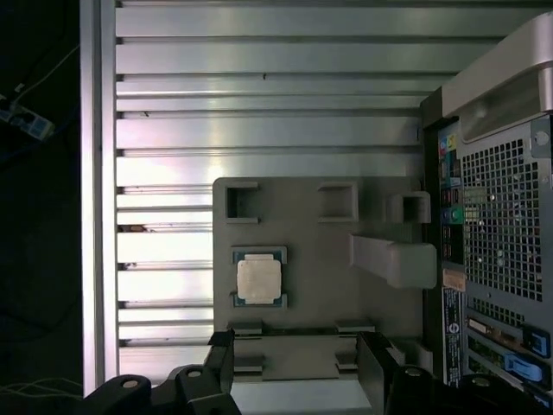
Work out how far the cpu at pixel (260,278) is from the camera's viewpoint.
approximately 0.34 m

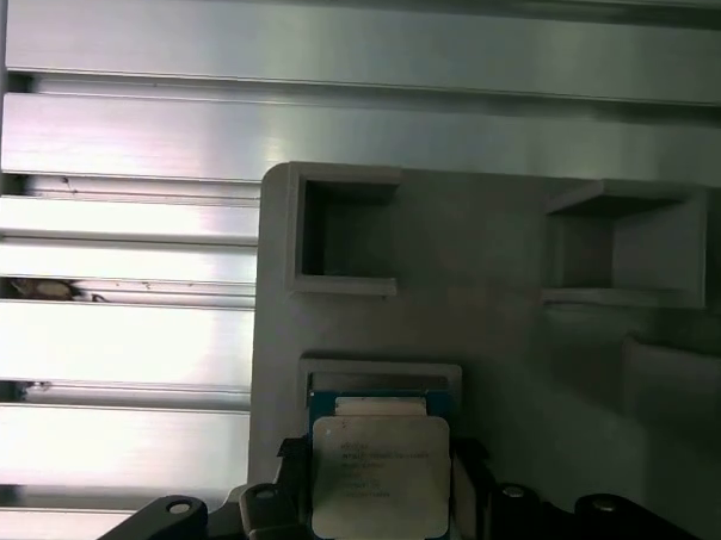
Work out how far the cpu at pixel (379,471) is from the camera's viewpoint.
approximately 0.14 m

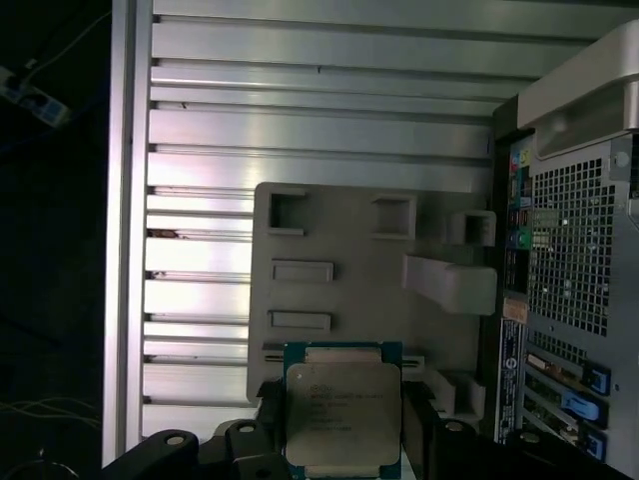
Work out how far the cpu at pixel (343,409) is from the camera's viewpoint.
approximately 0.14 m

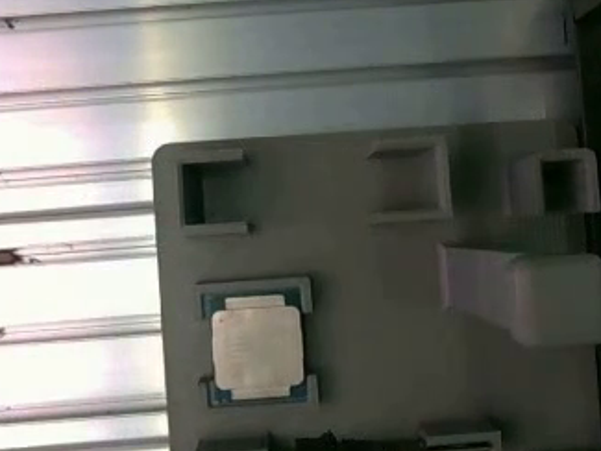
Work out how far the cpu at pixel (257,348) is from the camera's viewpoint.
approximately 0.35 m

